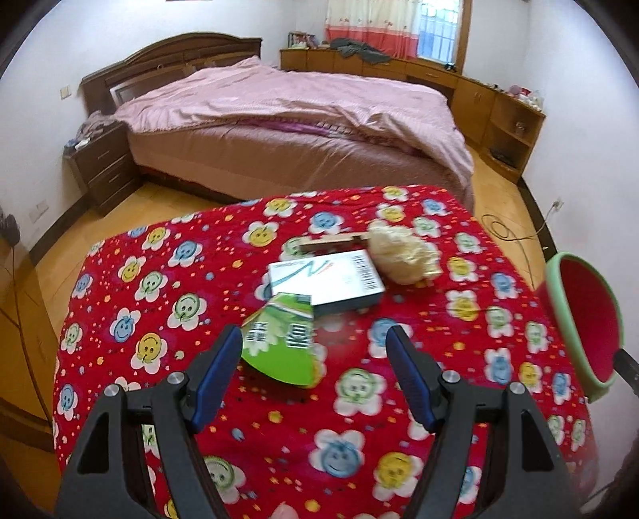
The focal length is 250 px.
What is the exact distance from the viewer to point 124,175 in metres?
1.177

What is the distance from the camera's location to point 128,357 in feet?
0.518

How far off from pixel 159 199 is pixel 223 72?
1289mm

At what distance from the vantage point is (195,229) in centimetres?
26.4

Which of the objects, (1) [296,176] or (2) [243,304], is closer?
(2) [243,304]

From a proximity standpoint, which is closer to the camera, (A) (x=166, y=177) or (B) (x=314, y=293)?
(B) (x=314, y=293)

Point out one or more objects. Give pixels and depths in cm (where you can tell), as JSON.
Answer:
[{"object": "green-rimmed red bin", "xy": [559, 288]}, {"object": "cable", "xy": [518, 239]}, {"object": "red smiley-flower tablecloth", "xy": [160, 304], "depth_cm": 19.8}, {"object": "white box", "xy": [326, 280], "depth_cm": 19.8}, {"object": "green carton", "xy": [280, 343], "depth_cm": 15.5}, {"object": "pink cover", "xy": [300, 108], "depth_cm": 75.7}]

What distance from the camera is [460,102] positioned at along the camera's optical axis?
1.938 meters

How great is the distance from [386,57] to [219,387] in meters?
3.216

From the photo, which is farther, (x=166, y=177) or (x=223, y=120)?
(x=166, y=177)

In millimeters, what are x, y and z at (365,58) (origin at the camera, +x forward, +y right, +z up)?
(2088, 576, 2411)

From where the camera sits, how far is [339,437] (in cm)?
13.5

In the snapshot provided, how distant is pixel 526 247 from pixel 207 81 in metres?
2.514

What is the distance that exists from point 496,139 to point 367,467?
284.7 centimetres

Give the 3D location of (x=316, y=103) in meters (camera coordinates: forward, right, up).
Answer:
(0.739, 0.001, 0.568)

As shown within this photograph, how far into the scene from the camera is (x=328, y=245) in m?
0.244

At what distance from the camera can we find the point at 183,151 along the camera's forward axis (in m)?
0.984

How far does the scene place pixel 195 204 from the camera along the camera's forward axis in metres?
1.193
